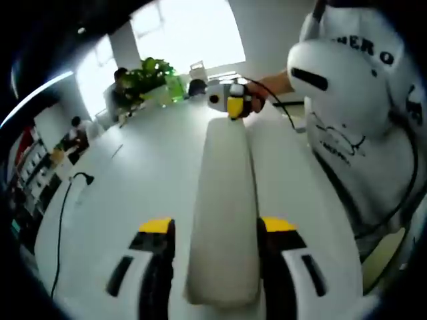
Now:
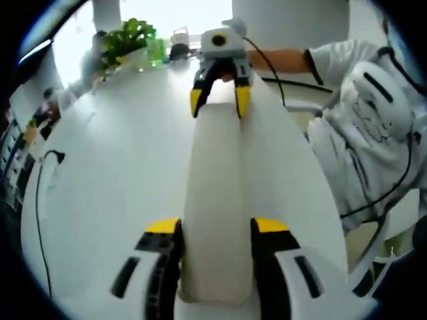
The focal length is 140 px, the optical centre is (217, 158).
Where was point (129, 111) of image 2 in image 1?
[154, 141]
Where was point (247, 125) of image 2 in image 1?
[255, 146]
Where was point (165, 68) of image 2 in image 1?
[186, 103]
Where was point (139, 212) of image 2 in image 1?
hidden
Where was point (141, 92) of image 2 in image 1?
[165, 125]
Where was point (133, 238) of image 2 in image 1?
hidden
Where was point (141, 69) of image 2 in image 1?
[163, 105]
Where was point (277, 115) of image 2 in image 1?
[284, 133]
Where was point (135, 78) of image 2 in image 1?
[159, 113]
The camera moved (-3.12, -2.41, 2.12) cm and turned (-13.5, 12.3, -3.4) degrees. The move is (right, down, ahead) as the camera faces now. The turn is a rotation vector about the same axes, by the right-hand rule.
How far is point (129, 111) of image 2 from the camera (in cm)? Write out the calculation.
In image 1: (154, 141)
Lens distortion: too large to triangulate
Depth by eye: about 28.8 cm
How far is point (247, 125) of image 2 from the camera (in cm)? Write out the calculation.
In image 1: (255, 146)
Lens distortion: small
Without the rotation = (255, 146) rotated by (13.5, -12.3, 3.4) degrees = (227, 114)
Shift in x = 227 - 247 = -20 px
Pixels from centre = 227 - 217 = 10 px
Depth = (focal length * move right - pixels from centre * move ahead) / shift = (140 * (-3.12) - 10 * 2.12) / (-20) = (-436.8 - 21.2) / (-20) = -458 / (-20) = 22.9 cm
